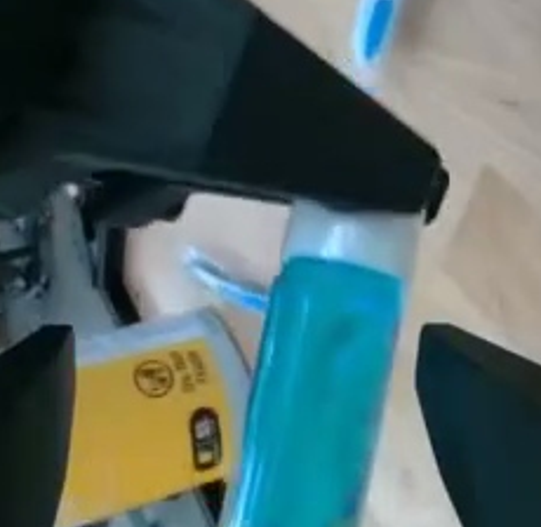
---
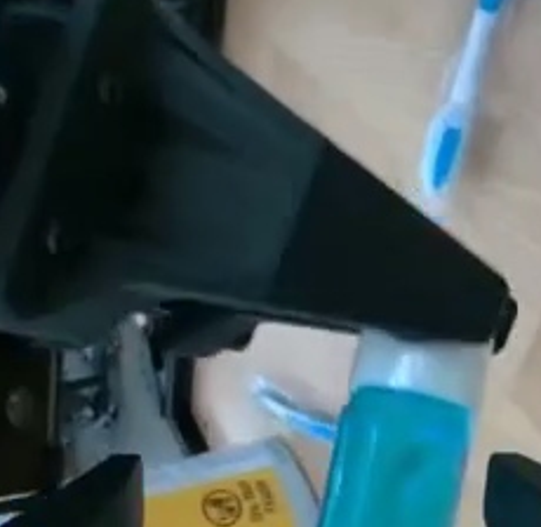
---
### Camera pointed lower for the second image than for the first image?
no

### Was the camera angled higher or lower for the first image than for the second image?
lower

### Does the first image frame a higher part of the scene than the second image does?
no

